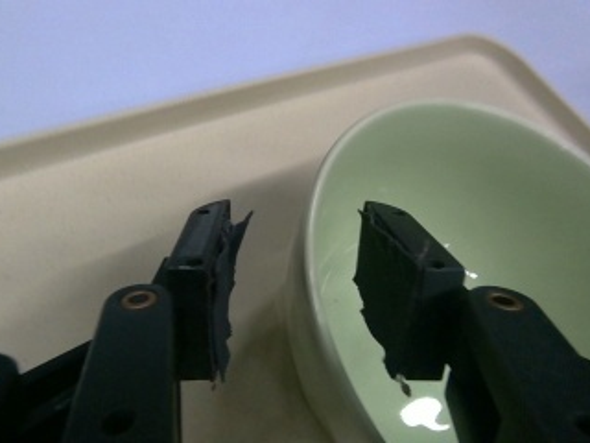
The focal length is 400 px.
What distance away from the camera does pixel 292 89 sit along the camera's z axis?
195 millimetres

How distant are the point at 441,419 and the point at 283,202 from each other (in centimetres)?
9.8

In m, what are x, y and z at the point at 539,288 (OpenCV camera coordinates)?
(0.088, 0.025, 0.153)

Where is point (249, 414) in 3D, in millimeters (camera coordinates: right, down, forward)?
(-14, 61, 125)

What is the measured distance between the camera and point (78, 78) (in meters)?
0.166

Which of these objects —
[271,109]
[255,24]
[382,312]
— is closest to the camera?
[382,312]

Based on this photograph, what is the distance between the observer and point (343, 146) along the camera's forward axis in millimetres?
99

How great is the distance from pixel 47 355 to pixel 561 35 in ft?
1.375

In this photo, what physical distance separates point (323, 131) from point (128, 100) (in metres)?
0.091

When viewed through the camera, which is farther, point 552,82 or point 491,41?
point 552,82

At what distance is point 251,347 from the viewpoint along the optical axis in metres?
0.135

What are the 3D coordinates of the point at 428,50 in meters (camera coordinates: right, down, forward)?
(0.080, -0.103, 0.248)

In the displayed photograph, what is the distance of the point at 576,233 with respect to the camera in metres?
0.131

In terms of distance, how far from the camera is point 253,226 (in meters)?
0.157

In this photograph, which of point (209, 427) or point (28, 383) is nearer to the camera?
point (28, 383)

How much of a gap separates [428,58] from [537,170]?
14.4 cm

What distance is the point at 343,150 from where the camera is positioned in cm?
9.9

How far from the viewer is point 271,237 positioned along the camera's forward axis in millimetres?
158

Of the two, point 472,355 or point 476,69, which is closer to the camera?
point 472,355

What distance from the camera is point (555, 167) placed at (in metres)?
0.130

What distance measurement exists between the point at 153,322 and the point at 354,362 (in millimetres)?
98

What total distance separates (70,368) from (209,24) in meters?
0.197

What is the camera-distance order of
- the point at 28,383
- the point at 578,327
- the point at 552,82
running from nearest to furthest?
the point at 28,383 < the point at 578,327 < the point at 552,82
